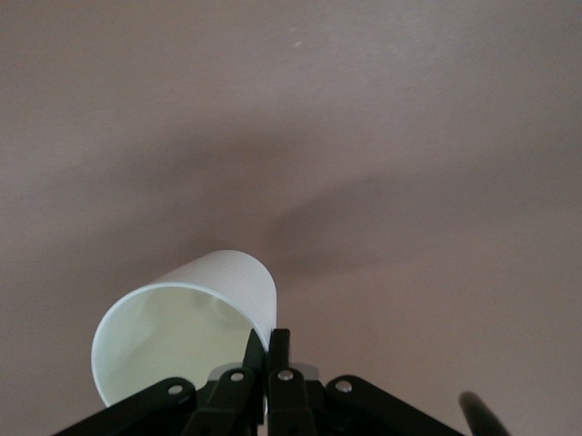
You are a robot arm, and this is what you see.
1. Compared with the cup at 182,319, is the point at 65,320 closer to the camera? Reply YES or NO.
NO
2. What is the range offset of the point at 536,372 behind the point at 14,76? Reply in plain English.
Compared with the point at 14,76, the point at 536,372 is farther from the lens by 7 centimeters.
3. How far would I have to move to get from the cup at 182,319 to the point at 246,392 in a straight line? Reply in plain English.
The point at 246,392 lies at a distance from the cup at 182,319 of about 11 centimeters.
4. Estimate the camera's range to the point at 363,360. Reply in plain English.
From where the picture was taken, the point at 363,360 is about 31 centimeters away.
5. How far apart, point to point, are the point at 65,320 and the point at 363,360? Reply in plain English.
In the real scene, the point at 65,320 and the point at 363,360 are separated by 26 centimeters, point to point.
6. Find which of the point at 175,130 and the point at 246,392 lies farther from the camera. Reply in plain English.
Of the point at 175,130 and the point at 246,392, the one farther from the camera is the point at 175,130.
